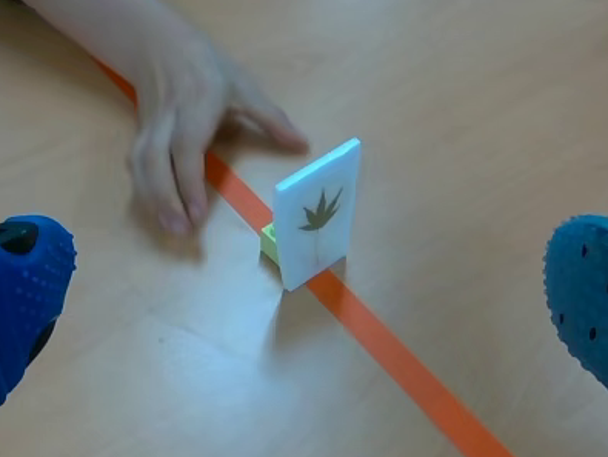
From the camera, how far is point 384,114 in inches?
19.22

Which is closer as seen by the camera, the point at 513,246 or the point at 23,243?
the point at 23,243

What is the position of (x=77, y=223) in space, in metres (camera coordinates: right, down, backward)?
(-0.149, -0.003, -0.388)

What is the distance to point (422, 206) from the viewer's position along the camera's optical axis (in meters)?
0.427

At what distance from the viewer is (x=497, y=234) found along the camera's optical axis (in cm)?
41.8

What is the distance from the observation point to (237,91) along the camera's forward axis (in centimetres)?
43.3

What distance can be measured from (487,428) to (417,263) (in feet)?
0.359

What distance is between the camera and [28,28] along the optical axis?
20.49 inches

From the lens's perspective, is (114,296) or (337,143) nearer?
(114,296)

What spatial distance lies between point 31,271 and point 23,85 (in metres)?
0.435

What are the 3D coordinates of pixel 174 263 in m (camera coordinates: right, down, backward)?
(-0.081, 0.022, -0.376)

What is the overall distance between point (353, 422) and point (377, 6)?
0.421 m

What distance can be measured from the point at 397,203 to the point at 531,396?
151mm

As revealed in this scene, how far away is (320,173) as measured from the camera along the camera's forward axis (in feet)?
1.035

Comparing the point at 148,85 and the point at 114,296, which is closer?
the point at 114,296

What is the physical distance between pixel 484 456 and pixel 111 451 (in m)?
0.190

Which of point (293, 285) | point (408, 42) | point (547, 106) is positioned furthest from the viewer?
point (408, 42)

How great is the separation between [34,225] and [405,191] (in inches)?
14.11

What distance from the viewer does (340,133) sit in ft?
1.536

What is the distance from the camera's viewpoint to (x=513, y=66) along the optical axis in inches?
21.57

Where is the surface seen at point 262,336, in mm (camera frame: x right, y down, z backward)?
(-24, 62, -349)

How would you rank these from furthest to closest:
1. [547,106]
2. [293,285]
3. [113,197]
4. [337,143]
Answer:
[547,106]
[337,143]
[113,197]
[293,285]

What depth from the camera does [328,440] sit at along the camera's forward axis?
0.315m
